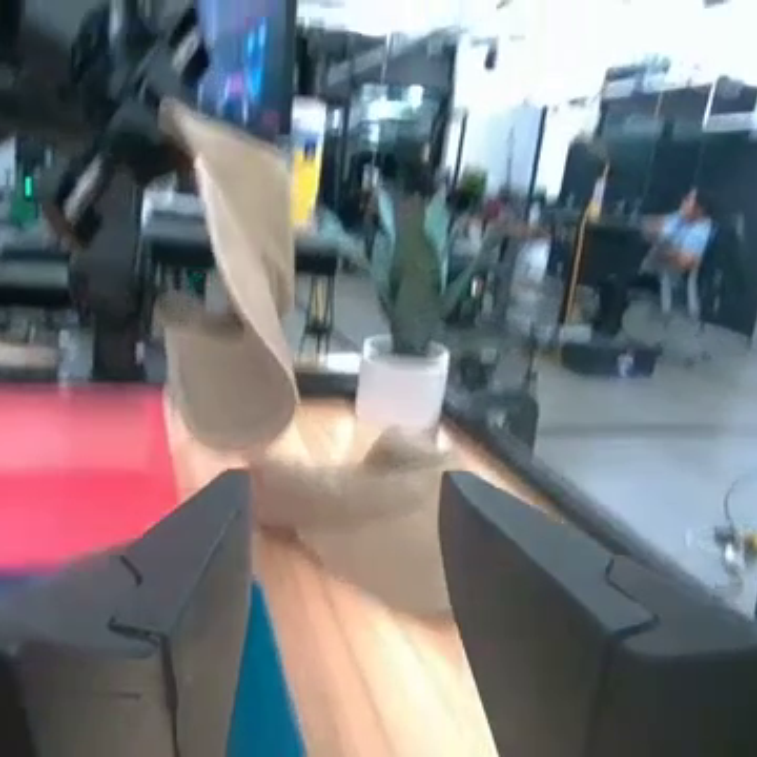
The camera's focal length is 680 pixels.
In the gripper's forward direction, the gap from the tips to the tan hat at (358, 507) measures 318 mm.
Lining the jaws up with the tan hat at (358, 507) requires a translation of 37 mm right and 192 mm down.
